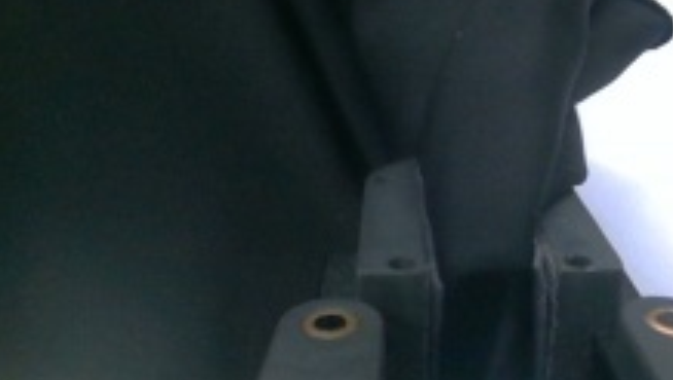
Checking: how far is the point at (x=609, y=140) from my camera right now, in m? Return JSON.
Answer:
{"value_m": 0.280}
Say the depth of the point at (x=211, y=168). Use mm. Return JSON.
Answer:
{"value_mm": 172}
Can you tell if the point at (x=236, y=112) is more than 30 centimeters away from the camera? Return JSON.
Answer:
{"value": false}
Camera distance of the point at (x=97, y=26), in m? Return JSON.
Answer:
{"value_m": 0.179}
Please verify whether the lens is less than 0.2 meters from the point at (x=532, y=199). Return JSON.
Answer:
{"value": true}
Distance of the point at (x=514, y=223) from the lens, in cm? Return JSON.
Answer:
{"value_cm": 9.0}
